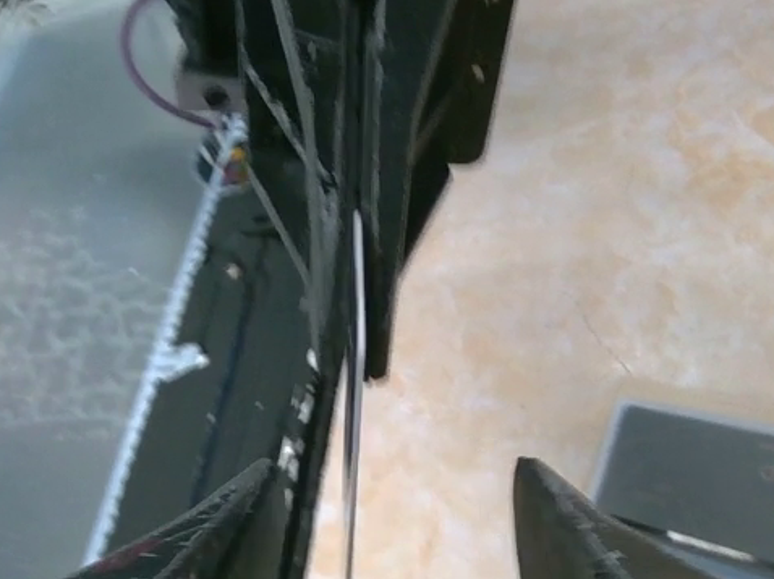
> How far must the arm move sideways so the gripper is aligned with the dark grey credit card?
Right by 5.2 inches
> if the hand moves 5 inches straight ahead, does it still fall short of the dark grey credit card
Nope
